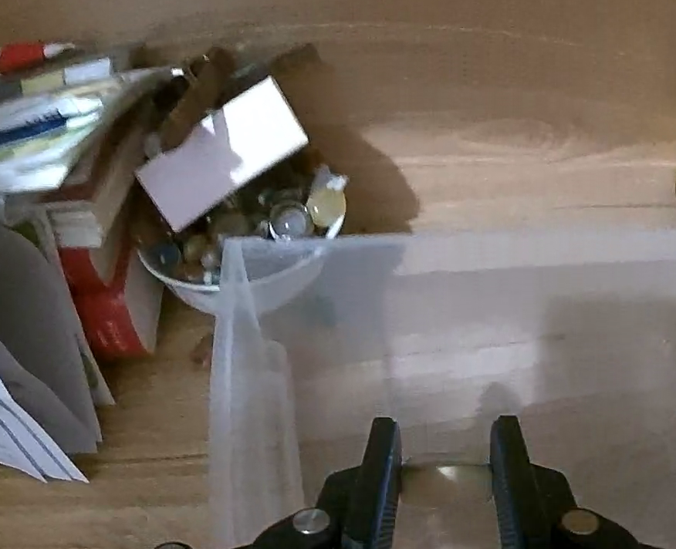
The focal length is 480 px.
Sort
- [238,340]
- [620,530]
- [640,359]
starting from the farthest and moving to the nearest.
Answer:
[640,359] → [238,340] → [620,530]

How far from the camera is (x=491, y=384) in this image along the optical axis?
220 mm

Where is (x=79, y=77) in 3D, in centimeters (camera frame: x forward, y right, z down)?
(18.0, -12.2, -8.9)

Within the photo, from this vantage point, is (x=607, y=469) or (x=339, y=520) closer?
(x=339, y=520)

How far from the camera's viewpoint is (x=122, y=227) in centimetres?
20.6

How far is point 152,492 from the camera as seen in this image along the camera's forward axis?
0.611ft

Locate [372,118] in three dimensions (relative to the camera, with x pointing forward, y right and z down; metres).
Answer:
(0.273, 0.017, -0.093)

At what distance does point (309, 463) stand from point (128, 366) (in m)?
0.115

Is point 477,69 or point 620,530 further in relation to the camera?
point 477,69

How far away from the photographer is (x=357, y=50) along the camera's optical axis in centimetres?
24.4

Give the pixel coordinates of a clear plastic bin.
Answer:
[470,240]

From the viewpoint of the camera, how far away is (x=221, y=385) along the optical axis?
13.5 cm

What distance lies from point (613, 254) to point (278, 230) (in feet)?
0.522

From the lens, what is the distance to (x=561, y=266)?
0.202 meters

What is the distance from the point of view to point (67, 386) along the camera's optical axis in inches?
7.06

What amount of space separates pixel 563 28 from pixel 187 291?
0.840 feet

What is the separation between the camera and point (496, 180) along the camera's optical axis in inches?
12.23

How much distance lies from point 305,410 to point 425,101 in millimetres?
188
